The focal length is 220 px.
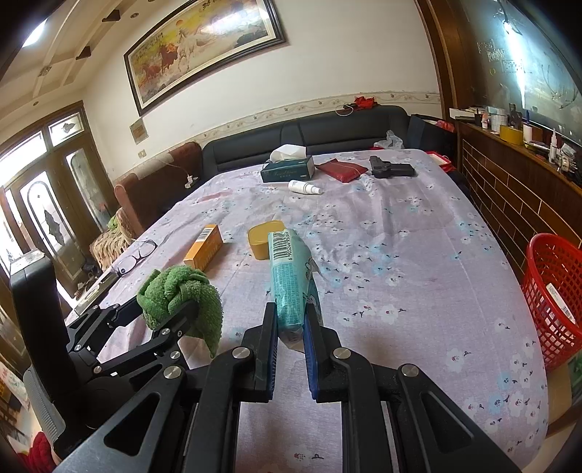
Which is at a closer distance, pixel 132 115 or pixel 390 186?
pixel 390 186

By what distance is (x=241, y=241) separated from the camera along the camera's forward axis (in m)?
0.426

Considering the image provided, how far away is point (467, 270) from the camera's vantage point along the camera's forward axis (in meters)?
0.226

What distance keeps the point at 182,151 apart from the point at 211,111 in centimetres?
48.5

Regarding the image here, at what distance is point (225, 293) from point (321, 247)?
162mm

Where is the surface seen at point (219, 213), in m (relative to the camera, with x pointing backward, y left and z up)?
(-0.564, 0.177, 0.100)

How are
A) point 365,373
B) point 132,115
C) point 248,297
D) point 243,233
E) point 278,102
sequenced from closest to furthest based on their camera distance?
1. point 365,373
2. point 248,297
3. point 243,233
4. point 278,102
5. point 132,115

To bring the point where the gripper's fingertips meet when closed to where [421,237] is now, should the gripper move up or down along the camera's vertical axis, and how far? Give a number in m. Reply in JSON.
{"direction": "up", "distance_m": 0.058}

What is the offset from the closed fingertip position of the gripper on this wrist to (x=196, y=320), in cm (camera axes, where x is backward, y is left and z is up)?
(-5.1, 8.1, -2.4)

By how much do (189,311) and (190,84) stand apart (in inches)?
95.35

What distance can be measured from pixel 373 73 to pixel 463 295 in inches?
71.87

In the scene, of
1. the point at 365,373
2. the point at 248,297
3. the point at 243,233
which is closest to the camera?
the point at 365,373

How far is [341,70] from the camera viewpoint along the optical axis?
129.1 centimetres

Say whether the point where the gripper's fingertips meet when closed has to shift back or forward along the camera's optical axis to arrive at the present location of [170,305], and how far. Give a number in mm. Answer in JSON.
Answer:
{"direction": "forward", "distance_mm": 40}

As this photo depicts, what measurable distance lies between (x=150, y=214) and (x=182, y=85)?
139.6 centimetres

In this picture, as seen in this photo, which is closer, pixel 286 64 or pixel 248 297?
pixel 248 297

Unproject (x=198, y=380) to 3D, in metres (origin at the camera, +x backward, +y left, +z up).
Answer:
(-0.064, 0.031, -0.045)

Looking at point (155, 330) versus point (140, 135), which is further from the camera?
point (140, 135)

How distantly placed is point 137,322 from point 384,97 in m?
1.959

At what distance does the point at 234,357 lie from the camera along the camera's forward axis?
0.073 meters

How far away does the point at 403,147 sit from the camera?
1185 millimetres

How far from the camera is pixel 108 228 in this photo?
243.8 cm

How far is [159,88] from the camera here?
1661mm

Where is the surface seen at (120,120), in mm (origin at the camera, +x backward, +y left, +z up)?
(-2020, 2279, 1790)

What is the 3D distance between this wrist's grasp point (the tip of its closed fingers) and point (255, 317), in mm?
152

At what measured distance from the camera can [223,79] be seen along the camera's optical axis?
1551 mm

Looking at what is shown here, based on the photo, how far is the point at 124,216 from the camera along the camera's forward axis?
1.506 m
